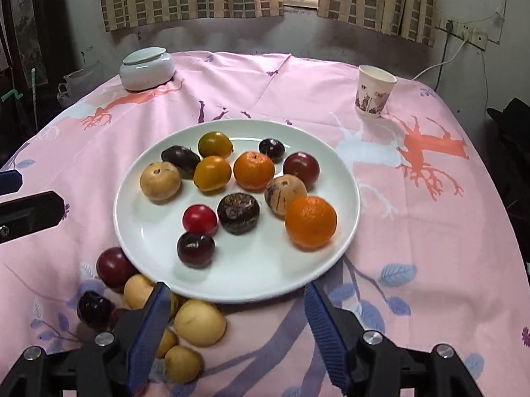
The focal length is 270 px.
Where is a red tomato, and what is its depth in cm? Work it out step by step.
Pixel: (200, 219)
Endpoints: (182, 216), (217, 222)
Size in the image = sqrt((217 - 182)^2 + (222 - 216)^2) = 36 px
True size: about 3.3 cm
Distance from the camera = focal length * true size / size in the image = 270 * 3.3 / 36 = 24.8 cm
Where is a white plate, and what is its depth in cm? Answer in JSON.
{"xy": [258, 265], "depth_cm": 23.5}
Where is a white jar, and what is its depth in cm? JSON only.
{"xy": [148, 68], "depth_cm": 50.7}
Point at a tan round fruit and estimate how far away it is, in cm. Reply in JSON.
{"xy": [198, 323], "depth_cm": 17.8}
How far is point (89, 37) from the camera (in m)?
1.140
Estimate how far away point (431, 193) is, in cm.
27.6
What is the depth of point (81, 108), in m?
0.507
